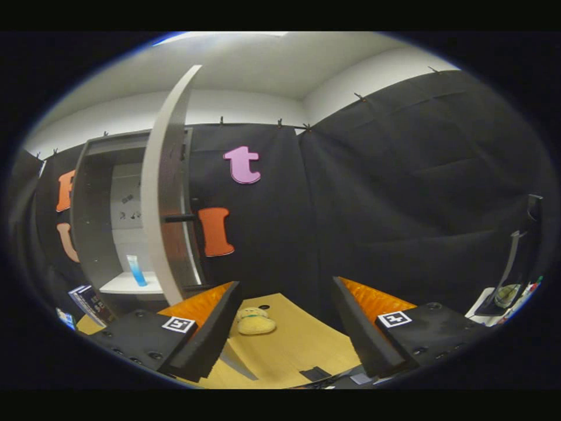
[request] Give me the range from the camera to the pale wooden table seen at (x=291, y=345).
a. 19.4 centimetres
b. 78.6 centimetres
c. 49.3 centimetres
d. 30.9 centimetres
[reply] c.
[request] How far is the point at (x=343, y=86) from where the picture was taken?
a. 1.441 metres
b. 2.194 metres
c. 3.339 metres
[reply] a.
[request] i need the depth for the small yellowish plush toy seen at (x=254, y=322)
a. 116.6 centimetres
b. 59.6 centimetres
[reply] b.
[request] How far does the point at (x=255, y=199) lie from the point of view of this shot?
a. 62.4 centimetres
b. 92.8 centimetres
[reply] b.
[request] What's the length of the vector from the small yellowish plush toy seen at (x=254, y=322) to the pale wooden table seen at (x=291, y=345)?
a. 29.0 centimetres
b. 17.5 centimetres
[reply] b.
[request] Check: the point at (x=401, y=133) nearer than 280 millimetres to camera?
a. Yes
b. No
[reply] b.
